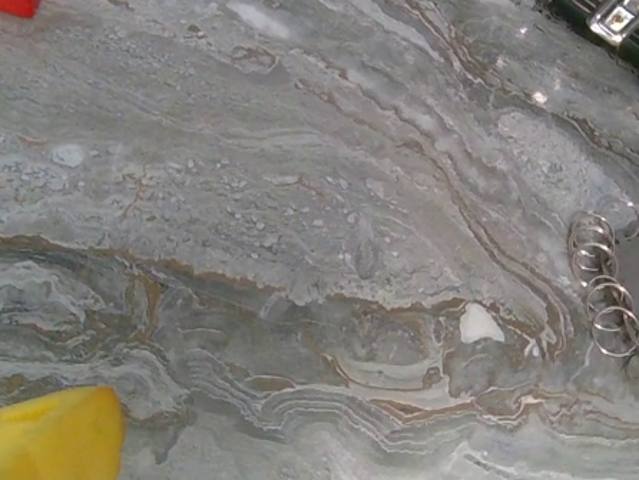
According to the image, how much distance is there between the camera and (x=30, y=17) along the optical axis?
239mm

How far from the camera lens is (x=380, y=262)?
0.240m

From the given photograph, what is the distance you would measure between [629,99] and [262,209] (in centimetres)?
25.7

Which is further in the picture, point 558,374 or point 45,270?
point 558,374

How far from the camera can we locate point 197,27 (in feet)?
0.863

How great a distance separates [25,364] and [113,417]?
10.9 cm

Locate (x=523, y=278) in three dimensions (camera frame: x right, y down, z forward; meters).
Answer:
(0.096, 0.018, 0.258)

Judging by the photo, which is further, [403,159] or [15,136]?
[403,159]

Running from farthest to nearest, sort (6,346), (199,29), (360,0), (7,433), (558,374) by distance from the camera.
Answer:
(360,0) → (199,29) → (558,374) → (6,346) → (7,433)

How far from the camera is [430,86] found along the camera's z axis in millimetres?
291

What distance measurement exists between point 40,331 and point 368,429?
0.118 metres

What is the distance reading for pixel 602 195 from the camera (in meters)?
0.296

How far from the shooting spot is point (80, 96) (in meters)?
0.232

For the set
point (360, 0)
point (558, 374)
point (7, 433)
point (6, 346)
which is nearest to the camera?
point (7, 433)

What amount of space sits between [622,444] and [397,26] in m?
0.235

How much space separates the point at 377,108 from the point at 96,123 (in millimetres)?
127

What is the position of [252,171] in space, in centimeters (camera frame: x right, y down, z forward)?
(-2.8, -2.9, 24.0)

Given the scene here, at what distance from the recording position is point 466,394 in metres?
0.227

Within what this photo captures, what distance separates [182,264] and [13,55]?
0.111m

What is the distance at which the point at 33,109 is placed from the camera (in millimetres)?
224

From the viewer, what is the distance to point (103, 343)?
19.8 cm

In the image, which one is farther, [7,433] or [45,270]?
[45,270]

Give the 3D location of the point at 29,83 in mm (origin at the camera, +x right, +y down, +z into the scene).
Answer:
(-114, -62, 228)
